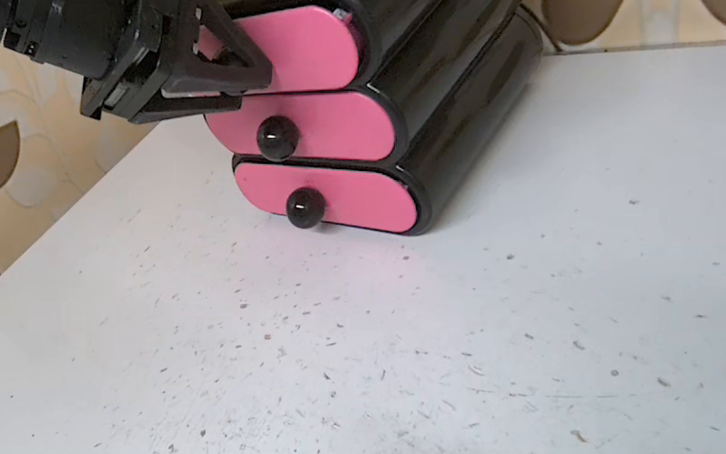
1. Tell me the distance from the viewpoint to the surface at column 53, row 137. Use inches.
~29.7 inches
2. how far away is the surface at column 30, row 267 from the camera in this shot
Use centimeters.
~64.0 centimeters
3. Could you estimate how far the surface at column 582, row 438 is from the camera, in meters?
~0.317 meters
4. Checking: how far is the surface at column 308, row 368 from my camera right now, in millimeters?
~402 millimeters
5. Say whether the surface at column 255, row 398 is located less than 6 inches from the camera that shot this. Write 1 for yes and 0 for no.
0
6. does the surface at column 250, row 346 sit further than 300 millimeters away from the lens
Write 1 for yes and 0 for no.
1
